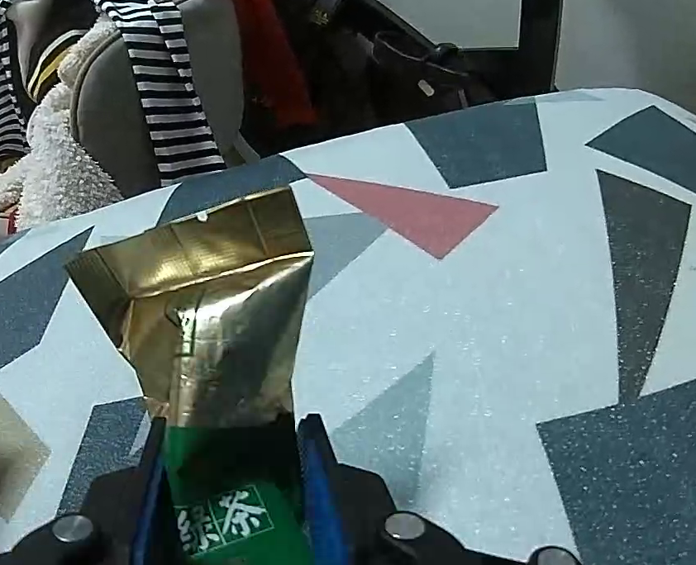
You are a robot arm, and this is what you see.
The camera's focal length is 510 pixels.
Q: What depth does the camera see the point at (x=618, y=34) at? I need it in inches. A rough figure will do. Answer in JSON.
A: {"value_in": 31}
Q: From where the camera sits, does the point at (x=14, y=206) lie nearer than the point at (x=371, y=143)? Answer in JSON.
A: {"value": false}
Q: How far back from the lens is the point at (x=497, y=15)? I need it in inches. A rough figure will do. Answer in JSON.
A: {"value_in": 36}
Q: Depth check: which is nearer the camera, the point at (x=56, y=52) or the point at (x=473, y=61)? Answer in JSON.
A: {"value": "point at (x=56, y=52)"}
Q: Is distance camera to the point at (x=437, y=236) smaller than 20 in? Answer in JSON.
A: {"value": true}
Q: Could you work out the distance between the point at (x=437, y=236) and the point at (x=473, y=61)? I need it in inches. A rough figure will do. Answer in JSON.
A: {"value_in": 24}
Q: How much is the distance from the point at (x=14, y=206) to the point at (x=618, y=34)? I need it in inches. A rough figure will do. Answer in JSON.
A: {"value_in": 42}
